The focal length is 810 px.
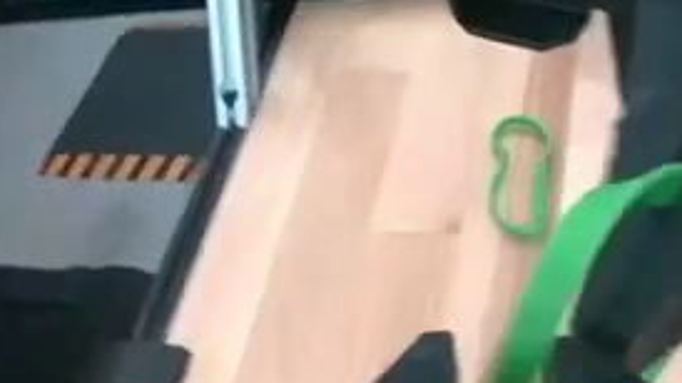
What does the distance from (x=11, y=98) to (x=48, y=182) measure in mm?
372

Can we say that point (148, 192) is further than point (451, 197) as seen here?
Yes

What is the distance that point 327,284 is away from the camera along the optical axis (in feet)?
1.274

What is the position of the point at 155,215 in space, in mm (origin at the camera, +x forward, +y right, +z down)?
(1667, -367, 49)

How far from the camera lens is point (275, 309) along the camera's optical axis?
0.389m

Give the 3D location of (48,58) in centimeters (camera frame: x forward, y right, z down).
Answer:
(214.6, -73.4, -33.5)

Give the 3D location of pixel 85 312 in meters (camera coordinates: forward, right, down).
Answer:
(0.676, -0.205, 0.099)

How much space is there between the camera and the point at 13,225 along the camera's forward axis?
1.781m

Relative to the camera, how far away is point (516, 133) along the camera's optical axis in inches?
16.11

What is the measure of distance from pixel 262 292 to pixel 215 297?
0.082 ft

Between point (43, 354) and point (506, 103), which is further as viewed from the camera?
point (43, 354)

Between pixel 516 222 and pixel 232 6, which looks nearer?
pixel 516 222

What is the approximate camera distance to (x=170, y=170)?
173.1 cm

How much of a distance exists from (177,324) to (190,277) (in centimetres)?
2.7

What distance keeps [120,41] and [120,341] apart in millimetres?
1816

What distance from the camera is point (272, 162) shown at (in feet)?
1.483

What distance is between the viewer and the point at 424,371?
0.292ft

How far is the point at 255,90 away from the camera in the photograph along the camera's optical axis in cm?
48.4

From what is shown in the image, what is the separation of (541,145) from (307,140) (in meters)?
0.131

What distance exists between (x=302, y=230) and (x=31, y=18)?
0.320 meters

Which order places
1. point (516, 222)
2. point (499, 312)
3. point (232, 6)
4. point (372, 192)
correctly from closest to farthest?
point (499, 312), point (516, 222), point (372, 192), point (232, 6)

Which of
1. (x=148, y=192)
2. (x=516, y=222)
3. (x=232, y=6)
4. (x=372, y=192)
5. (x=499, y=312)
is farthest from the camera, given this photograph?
(x=148, y=192)

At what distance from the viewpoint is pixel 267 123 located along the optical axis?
1.555ft
